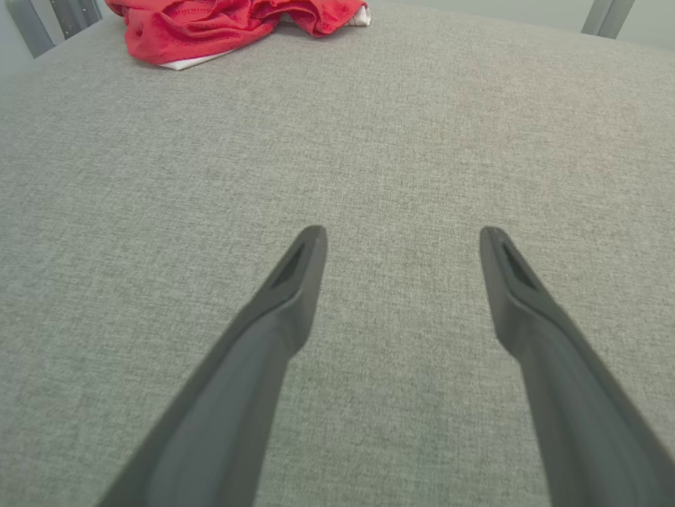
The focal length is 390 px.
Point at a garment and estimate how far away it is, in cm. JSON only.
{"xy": [201, 0], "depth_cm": 27.4}
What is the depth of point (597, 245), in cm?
18.1
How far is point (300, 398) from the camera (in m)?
0.132
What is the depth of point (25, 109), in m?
0.211
